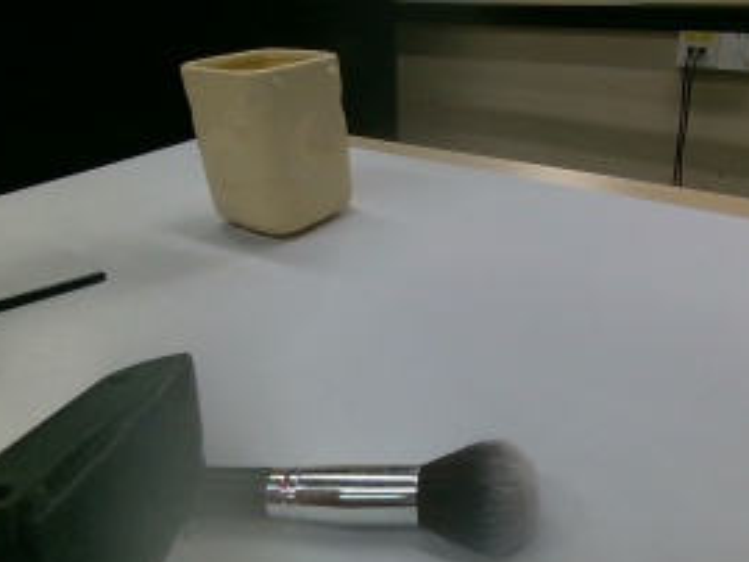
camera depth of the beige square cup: 0.362 m
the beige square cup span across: 0.099 m
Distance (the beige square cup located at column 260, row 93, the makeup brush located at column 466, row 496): 0.287 m
